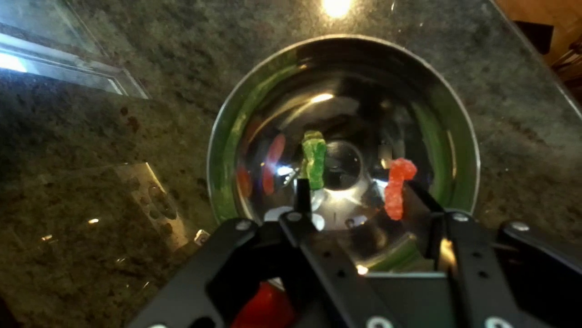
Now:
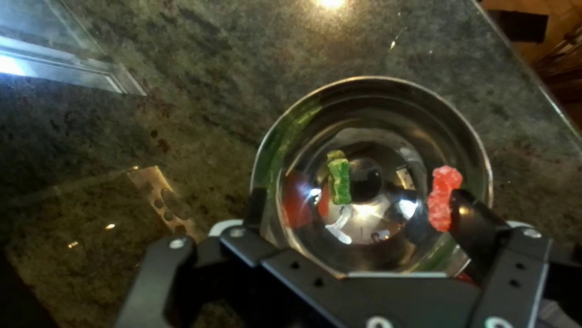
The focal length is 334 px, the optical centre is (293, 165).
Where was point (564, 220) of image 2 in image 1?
[568, 214]
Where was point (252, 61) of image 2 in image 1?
[229, 34]
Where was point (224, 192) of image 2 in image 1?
[196, 175]
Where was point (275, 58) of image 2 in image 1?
[253, 31]
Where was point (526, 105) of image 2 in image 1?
[525, 83]
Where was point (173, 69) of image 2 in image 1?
[146, 42]
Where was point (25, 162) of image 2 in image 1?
out of view
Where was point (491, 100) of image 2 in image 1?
[487, 79]
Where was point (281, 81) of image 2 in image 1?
[259, 56]
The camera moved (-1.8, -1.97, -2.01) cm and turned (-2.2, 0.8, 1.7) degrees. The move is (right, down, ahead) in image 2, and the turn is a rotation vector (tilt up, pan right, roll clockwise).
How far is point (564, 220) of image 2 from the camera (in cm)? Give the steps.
Match in image 1: (568, 214)
Lens distortion: small
Corrected for the turn = (568, 214) rotated by (2.2, -0.8, -1.7) degrees = (560, 193)
Disparity in y = 193 - 220 = -27 px
Pixels from centre = 193 - 165 = 28 px
Depth = (focal length × move down - pixels from centre × move ahead) / disparity = (334 × (-1.97) - 28 × (-2.01)) / (-27) = (-657.98 - (-56.28)) / (-27) = -601.7 / (-27) = 22.3 cm
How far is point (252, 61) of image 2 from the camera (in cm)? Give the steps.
Match in image 1: (229, 34)
Lens distortion: small
Corrected for the turn = (229, 34) rotated by (2.2, -0.8, -1.7) degrees = (219, 21)
Disparity in y = 21 - 61 = -40 px
Pixels from centre = 21 - 165 = -144 px
Depth = (focal length × move down - pixels from centre × move ahead) / disparity = (334 × (-1.97) - (-144) × (-2.01)) / (-40) = (-657.98 - 289.44) / (-40) = -947.42 / (-40) = 23.7 cm
